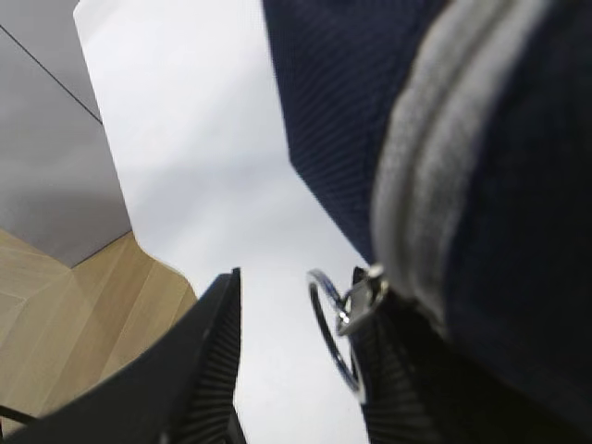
The distance between the lens and pixel (338, 256) is 9.4 inches.
A string stretched from pixel (448, 414) to pixel (34, 28) would measure 44.2 inches.
The front-to-back separation from pixel (448, 414) back to pixel (252, 101) is 10.6 inches.
In camera coordinates, pixel (79, 295) has a depth of 52.9 inches.
Comparing how far pixel (60, 402) and pixel (132, 180) are from the camera, the nearer is pixel (132, 180).
